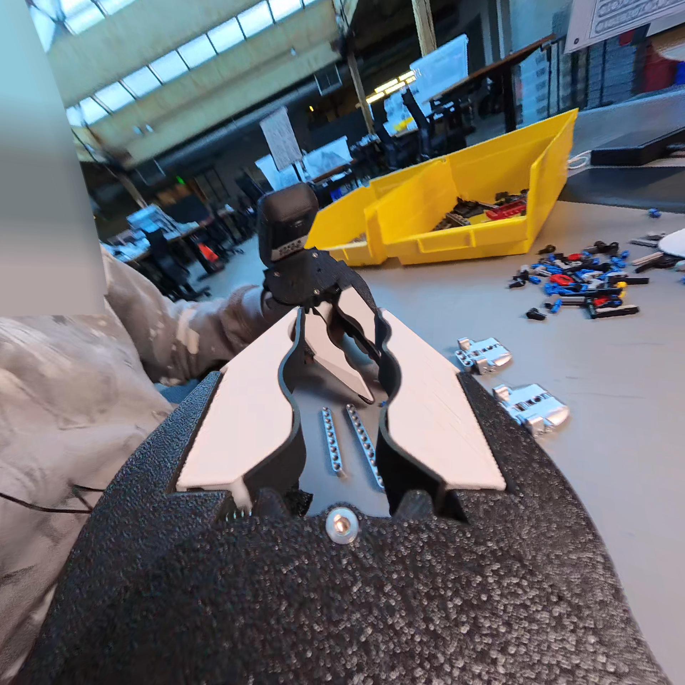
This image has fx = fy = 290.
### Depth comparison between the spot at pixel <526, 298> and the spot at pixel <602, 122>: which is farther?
the spot at pixel <602, 122>

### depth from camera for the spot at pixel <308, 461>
about 24.1 cm

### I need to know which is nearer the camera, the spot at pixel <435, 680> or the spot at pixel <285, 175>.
the spot at pixel <435, 680>

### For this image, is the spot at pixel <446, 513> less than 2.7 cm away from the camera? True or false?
false

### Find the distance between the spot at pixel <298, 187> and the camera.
about 21.1 cm

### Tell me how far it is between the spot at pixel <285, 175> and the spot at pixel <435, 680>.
about 325.7 cm

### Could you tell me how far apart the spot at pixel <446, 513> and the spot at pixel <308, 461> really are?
about 19.4 cm

